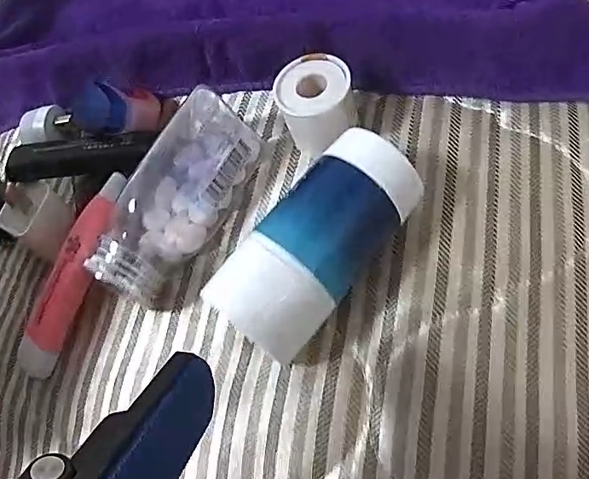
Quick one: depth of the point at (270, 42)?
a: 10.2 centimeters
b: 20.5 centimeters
b
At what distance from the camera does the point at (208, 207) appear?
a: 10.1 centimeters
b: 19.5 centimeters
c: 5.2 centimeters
b
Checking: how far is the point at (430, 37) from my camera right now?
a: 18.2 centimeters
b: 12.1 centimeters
a
